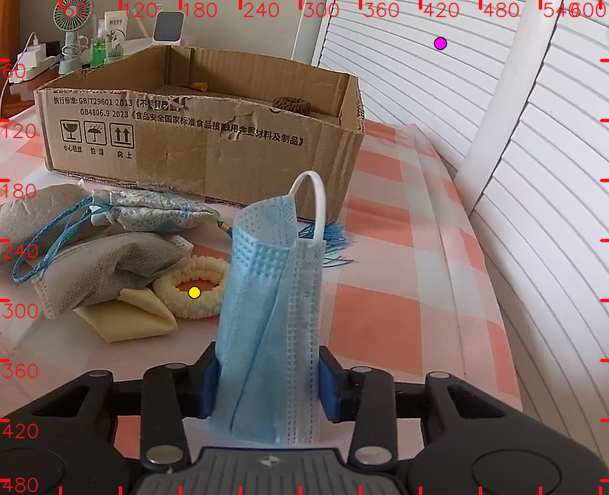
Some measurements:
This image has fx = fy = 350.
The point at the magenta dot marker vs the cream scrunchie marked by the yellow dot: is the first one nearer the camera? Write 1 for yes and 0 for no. 0
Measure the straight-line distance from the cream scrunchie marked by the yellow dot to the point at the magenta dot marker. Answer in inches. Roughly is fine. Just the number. 21
